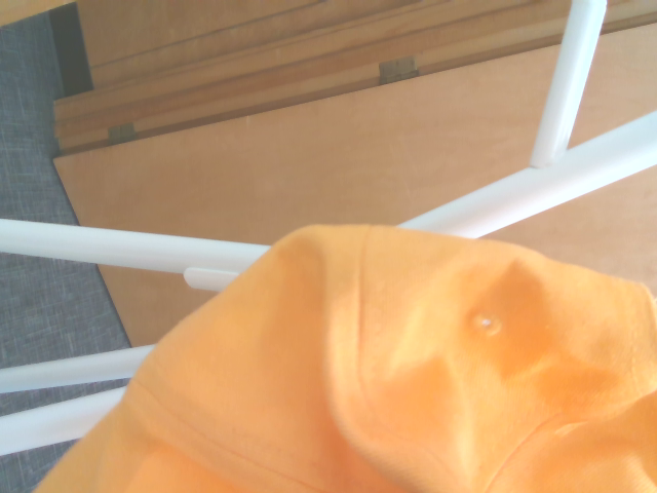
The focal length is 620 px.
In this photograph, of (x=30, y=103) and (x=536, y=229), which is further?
(x=30, y=103)

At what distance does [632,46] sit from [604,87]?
95mm

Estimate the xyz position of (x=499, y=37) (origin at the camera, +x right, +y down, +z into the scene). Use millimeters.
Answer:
(375, -452, 1392)

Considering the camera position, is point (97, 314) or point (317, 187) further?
point (97, 314)

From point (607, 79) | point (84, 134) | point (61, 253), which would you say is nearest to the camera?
point (61, 253)

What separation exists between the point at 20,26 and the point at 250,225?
2.973 feet

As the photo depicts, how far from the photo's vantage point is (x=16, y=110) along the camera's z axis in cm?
180.2

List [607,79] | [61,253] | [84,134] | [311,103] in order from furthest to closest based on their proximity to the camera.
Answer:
1. [84,134]
2. [311,103]
3. [607,79]
4. [61,253]

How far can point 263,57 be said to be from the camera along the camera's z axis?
164.3 cm

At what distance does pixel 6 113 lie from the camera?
176.4 cm

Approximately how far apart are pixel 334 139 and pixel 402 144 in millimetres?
181

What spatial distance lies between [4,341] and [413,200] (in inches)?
46.49

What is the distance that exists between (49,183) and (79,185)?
0.083 meters

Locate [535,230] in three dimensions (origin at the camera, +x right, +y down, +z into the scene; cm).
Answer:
(49.3, -2.6, 150.4)

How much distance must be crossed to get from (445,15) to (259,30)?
0.500m

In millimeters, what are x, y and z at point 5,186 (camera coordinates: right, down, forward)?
(-898, -152, 1739)

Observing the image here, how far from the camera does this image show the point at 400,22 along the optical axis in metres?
1.485

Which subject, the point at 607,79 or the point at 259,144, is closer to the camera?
the point at 607,79

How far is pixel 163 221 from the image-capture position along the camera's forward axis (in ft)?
6.095

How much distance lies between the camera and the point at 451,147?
1.481m

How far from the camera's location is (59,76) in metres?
1.971

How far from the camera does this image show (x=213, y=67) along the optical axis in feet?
5.596

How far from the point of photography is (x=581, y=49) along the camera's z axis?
232 mm
